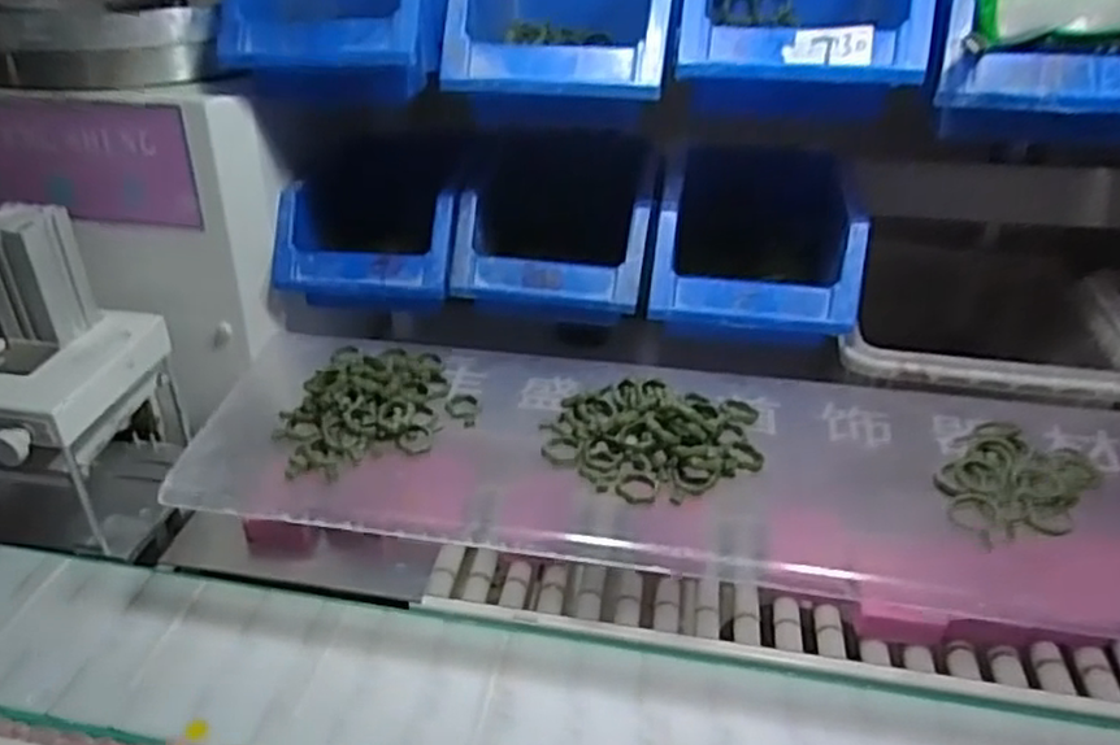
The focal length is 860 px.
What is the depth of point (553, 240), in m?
0.565
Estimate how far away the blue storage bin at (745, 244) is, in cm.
58.3
